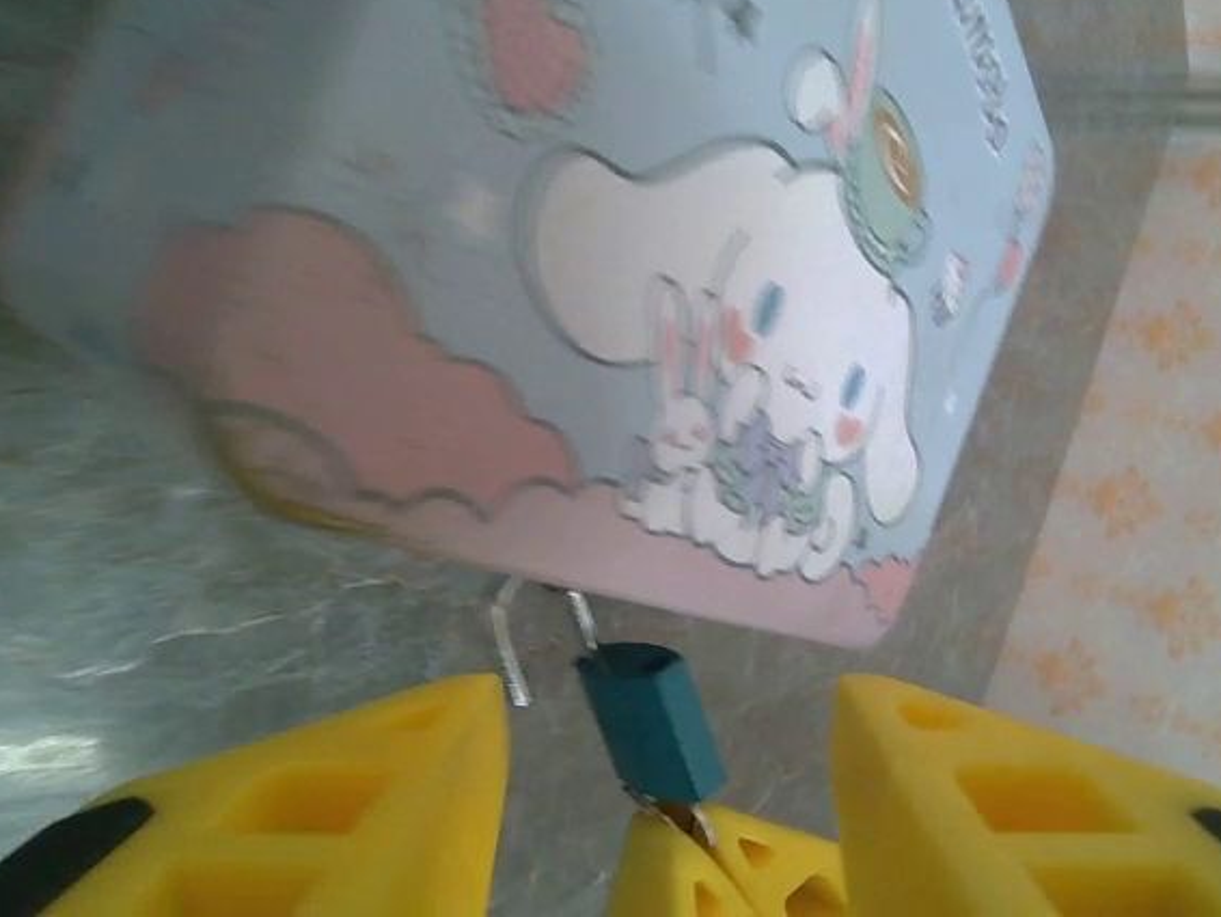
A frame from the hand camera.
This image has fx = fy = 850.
the padlock size along longest axis = 2.8 cm
the padlock real width = 1.9 cm
depth to the padlock = 14.2 cm
